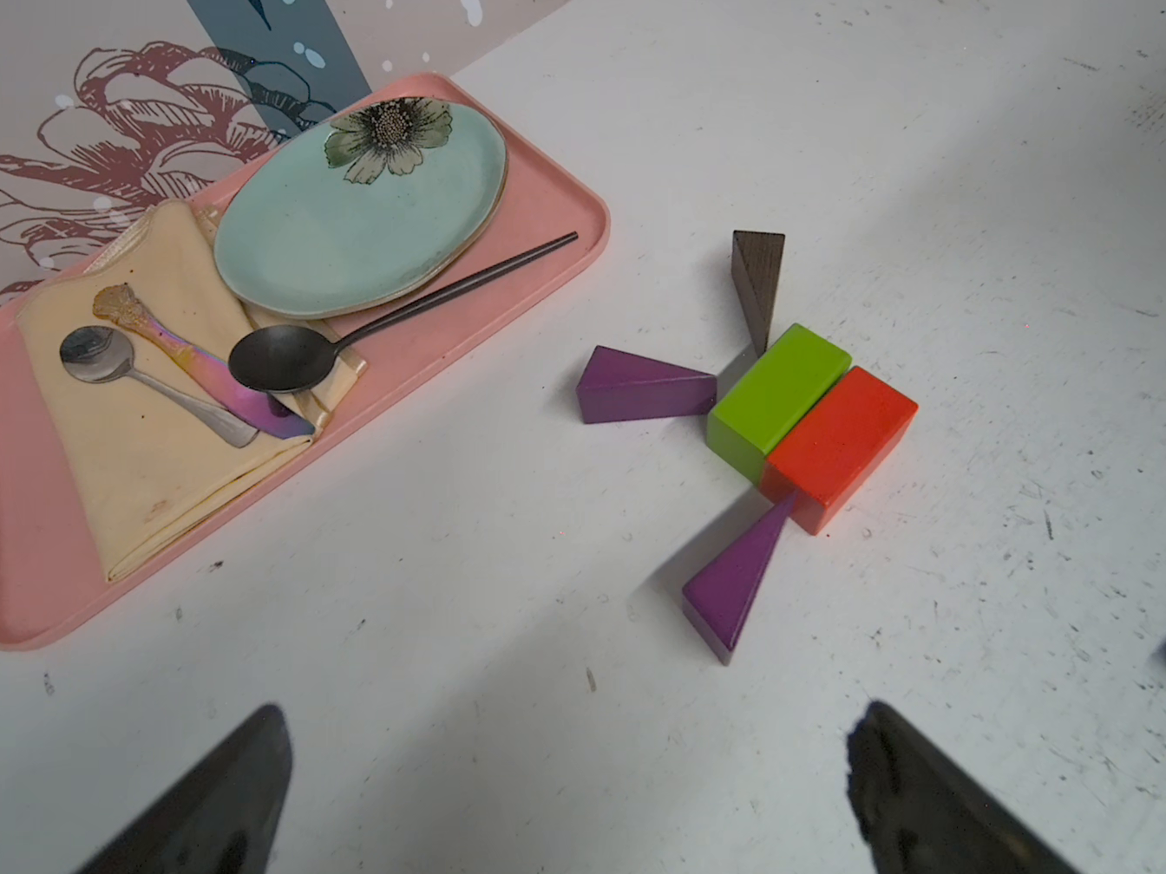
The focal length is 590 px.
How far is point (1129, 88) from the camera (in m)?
0.348
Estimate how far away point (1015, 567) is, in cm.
22.4
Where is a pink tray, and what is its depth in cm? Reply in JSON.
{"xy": [36, 571], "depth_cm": 30.0}
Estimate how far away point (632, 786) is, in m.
0.210
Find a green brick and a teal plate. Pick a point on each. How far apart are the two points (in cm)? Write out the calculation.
Green brick: at (799, 369), depth ≈ 25.2 cm
Teal plate: at (371, 199), depth ≈ 40.4 cm
Gap across the image ≈ 26.2 cm
Depth gap = 40.4 - 25.2 = 15.2 cm
Straight-line distance = sqrt(gap across the image^2 + depth gap^2) = sqrt(26.2^2 + 15.2^2) = 30.3 cm
